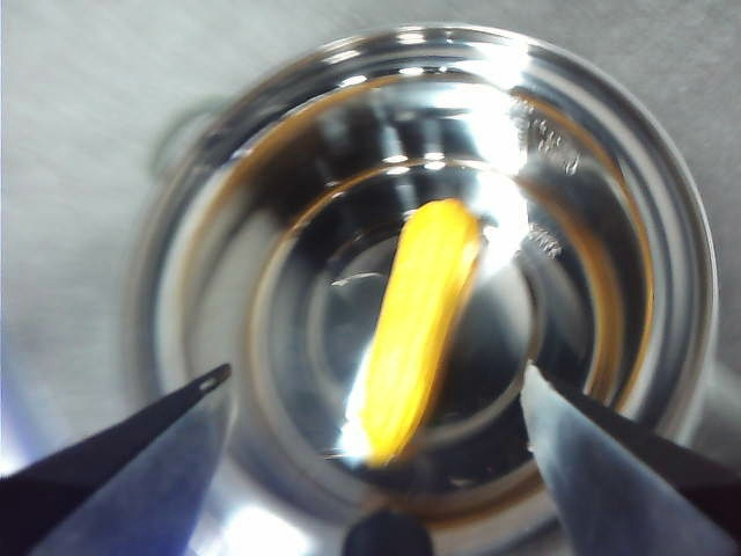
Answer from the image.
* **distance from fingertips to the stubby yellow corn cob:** 0.112 m
